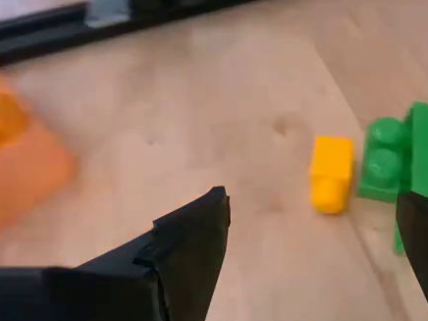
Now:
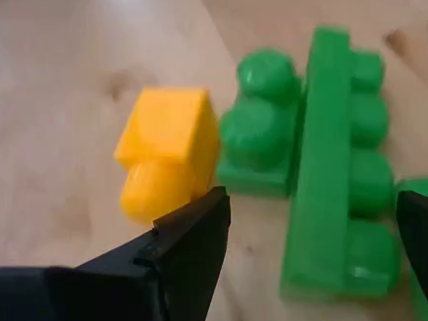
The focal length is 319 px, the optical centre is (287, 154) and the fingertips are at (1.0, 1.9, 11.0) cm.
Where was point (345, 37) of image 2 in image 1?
out of view
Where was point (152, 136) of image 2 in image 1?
[331, 165]
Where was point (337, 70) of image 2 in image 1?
out of view
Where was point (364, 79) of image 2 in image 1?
out of view
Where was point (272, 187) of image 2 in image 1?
[391, 196]
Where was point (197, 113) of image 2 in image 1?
[350, 153]
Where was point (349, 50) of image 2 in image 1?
out of view
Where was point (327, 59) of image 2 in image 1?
[422, 124]
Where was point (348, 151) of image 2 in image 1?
out of view
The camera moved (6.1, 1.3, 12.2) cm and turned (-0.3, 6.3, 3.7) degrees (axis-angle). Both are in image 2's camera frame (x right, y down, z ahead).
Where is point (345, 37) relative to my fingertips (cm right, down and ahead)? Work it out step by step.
Match in image 1: out of view, so can't triangulate
Depth ≈ 15.8 cm
Right of the camera = (x - centre x) · depth / focal length = (345 - 287) · 15.8 / 319 = 2.9 cm
Down from the camera = (y - centre y) · depth / focal length = (37 - 154) · 15.8 / 319 = -5.8 cm
From the fingertips = (right, down, depth) - fingertips = (2.9, -5.8, 15.8) - (1.0, 1.9, 11.0) = (1.9, -7.7, 4.8) cm
Is that point where the fingertips would close? no
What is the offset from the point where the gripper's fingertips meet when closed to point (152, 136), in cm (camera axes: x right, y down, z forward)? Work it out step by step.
Match in image 1: (331, 165)
Lens distortion: small
Without the rotation = (331, 165) rotated by (0.3, -6.3, -3.7) degrees = (296, 162)
Disparity in x = 296 - 152 = 144 px
Pixels from centre = 296 - 287 = 9 px
Depth = (focal length · move right - pixels from centre · move ahead) / disparity = (319 · 6.1 - 9 · 12.2) / 144 = (1945.9 - 109.8) / 144 = 1836.1 / 144 = 12.8 cm
Right of the camera = (x - centre x) · depth / focal length = (152 - 287) · 12.8 / 319 = -5.4 cm
Down from the camera = (y - centre y) · depth / focal length = (136 - 154) · 12.8 / 319 = -0.7 cm
From the fingertips = (right, down, depth) - fingertips = (-5.4, -0.7, 12.8) - (1.0, 1.9, 11.0) = (-6.4, -2.6, 1.8) cm
Is that point where the fingertips would close? no
